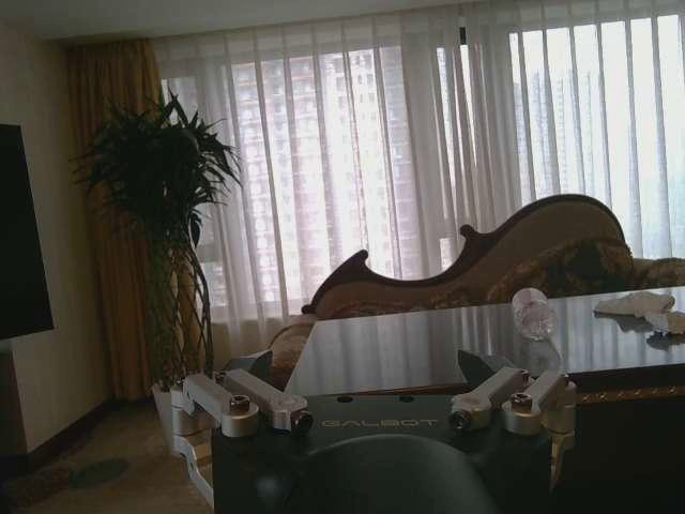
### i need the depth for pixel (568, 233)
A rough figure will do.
208 cm

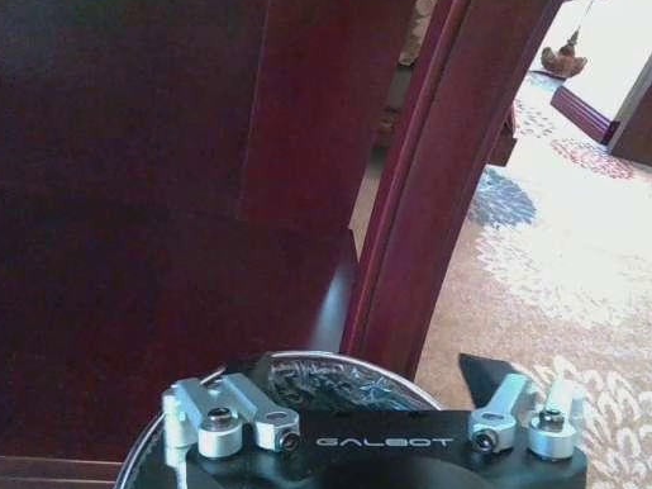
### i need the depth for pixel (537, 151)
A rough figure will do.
158 cm

